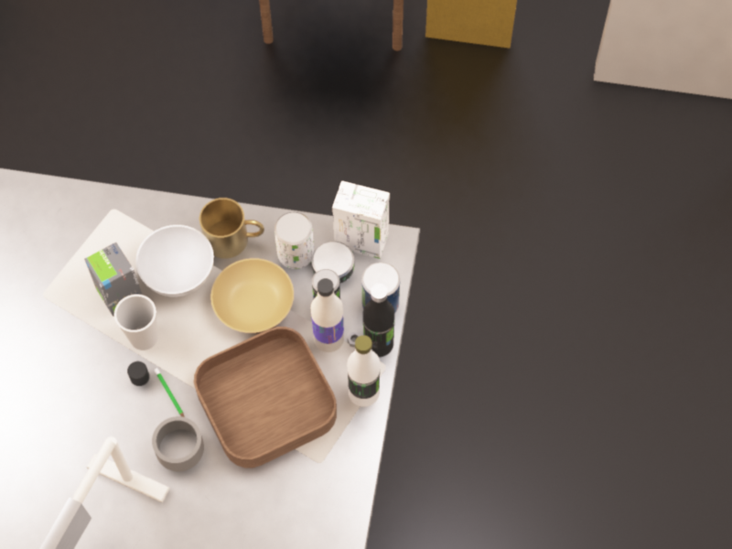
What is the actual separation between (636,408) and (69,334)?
1539 mm

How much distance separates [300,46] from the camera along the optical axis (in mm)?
4096

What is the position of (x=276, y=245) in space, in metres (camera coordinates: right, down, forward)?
(-0.177, -0.057, 2.762)

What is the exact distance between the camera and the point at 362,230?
8.942 feet

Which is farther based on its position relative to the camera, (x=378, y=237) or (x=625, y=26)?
(x=625, y=26)

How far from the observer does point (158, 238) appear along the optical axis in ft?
9.145

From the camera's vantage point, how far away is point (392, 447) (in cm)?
352.7

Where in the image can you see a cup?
(137,321)

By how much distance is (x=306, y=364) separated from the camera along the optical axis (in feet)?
8.869

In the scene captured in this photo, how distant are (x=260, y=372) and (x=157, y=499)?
0.312m

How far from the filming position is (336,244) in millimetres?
2789

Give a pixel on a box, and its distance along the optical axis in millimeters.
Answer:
[113, 275], 2647 millimeters

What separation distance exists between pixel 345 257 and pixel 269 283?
0.525 ft

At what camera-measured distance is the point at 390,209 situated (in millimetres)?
3844

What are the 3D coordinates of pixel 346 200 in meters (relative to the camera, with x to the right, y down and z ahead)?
(-0.038, -0.142, 2.686)

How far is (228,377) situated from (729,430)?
1478 millimetres

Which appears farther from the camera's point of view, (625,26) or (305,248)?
(625,26)

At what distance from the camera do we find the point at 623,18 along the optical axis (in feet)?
12.349

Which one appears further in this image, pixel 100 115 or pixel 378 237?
pixel 100 115
